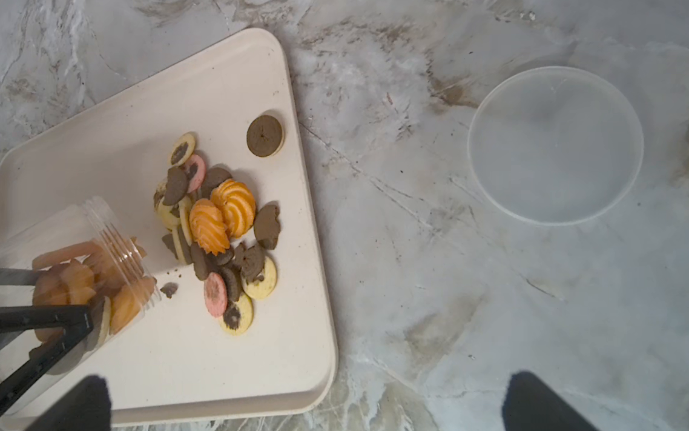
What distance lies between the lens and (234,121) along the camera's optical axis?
323 mm

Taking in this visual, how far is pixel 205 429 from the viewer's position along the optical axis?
1.058ft

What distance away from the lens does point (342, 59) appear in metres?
0.295

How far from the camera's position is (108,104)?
0.376 meters

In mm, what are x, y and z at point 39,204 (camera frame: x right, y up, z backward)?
(-326, 11, -408)

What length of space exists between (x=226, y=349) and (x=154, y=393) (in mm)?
82

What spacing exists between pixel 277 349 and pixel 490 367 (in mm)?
140

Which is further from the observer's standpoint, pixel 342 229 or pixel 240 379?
pixel 240 379

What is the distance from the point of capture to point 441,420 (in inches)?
10.32

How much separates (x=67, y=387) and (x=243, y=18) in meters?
0.353

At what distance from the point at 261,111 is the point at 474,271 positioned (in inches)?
7.44

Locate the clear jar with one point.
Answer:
(52, 237)

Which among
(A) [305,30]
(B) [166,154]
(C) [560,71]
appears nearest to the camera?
(C) [560,71]

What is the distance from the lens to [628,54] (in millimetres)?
233

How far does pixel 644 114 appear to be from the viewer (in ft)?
0.755

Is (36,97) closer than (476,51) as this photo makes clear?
No

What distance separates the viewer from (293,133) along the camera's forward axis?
0.989ft

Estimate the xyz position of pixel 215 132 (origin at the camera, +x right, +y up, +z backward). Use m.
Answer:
(-0.110, 0.066, -0.330)
